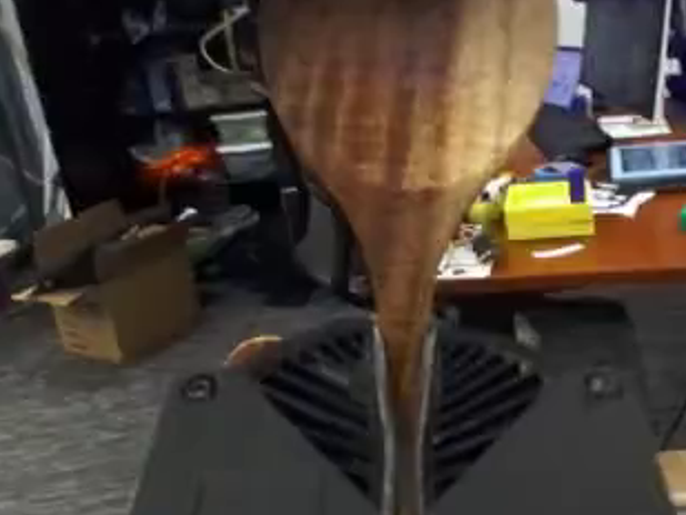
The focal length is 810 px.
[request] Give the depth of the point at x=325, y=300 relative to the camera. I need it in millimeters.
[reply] Its depth is about 3548 millimeters.
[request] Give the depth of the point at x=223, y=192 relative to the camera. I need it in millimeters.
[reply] Its depth is about 4165 millimeters.
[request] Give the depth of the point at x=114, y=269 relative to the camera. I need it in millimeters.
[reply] Its depth is about 3182 millimeters.
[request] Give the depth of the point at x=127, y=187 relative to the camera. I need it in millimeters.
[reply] Its depth is about 4135 millimeters.
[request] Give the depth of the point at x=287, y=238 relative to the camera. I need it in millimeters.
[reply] Its depth is about 4032 millimeters.
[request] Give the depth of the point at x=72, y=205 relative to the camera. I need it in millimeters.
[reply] Its depth is about 3931 millimeters.
